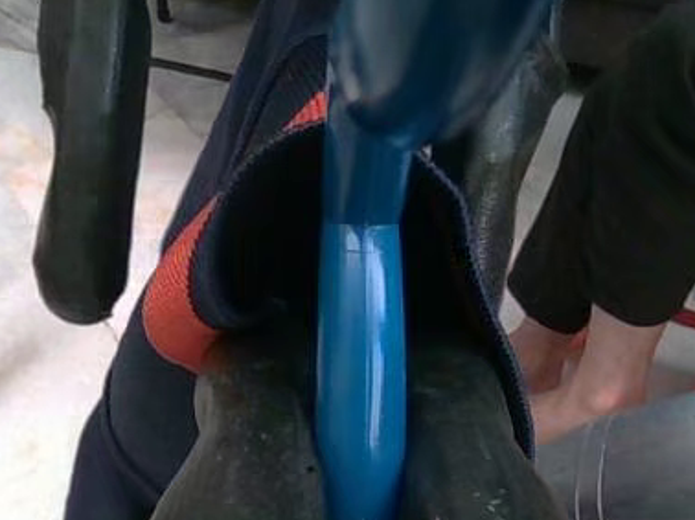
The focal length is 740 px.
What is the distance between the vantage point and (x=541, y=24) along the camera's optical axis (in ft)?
0.27

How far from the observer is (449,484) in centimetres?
6.1

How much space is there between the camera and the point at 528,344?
37.16 inches

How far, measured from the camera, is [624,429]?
35.5 cm

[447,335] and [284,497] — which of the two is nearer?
[284,497]

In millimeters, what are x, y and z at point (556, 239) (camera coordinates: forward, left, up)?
(816, -221, 19)

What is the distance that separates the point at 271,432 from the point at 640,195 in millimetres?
640

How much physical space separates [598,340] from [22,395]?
0.67 m

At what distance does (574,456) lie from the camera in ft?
1.21

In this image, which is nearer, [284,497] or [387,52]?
[284,497]

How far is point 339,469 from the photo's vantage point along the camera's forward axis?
6.4 cm

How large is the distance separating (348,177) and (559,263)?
2.596ft

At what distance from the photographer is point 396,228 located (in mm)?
73

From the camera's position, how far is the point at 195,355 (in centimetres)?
8.8

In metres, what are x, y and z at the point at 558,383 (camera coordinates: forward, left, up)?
(0.956, -0.266, -0.159)

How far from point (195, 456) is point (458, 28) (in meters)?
0.05

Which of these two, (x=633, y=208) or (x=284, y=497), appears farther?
(x=633, y=208)

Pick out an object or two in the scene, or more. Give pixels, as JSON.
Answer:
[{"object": "orange-trimmed collar", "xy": [192, 282]}]
